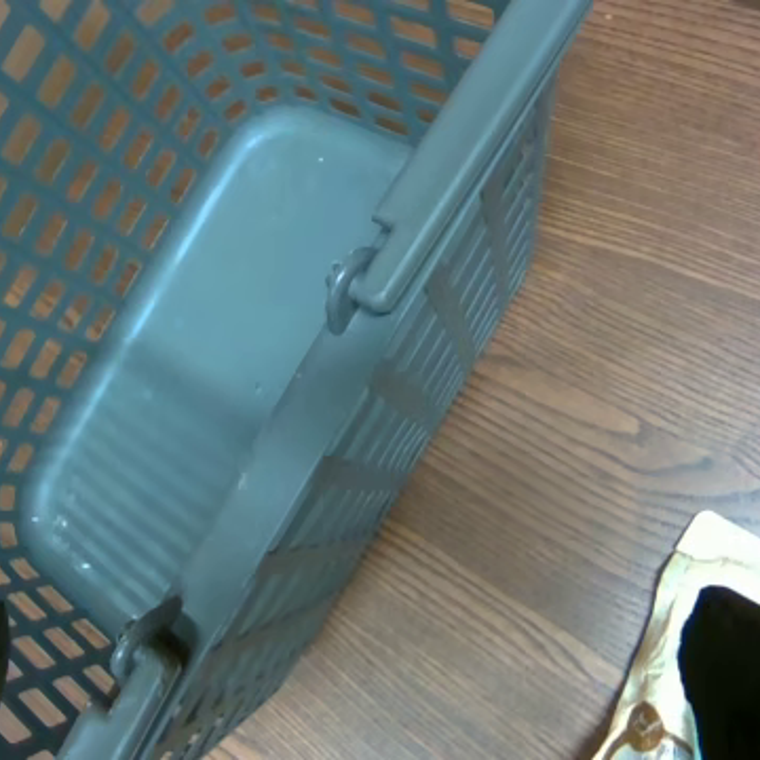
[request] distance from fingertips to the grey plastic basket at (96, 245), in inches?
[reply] 15.3 in
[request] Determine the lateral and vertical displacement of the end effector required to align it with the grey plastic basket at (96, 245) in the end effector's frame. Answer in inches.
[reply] left: 5.7 in, then down: 1.7 in
